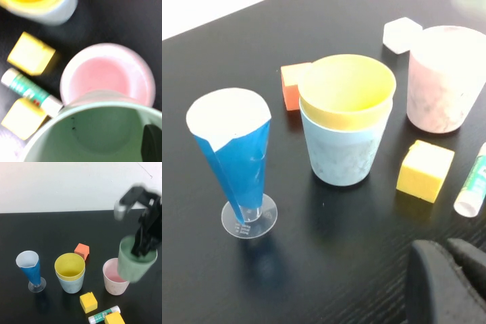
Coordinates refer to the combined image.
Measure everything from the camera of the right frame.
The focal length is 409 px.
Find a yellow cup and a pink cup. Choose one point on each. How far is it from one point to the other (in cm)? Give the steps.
Yellow cup: pixel (346, 88), depth ≈ 37.1 cm
Pink cup: pixel (451, 75), depth ≈ 37.1 cm
Offset across the image ≈ 9.4 cm
Depth offset = 37.1 - 37.1 = 0.0 cm
Straight-line distance = √(offset across the image² + depth offset²) = √(9.4² + 0.0²) = 9.4 cm
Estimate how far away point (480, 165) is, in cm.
38.0
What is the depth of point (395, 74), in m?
0.51
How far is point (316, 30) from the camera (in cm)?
59.6
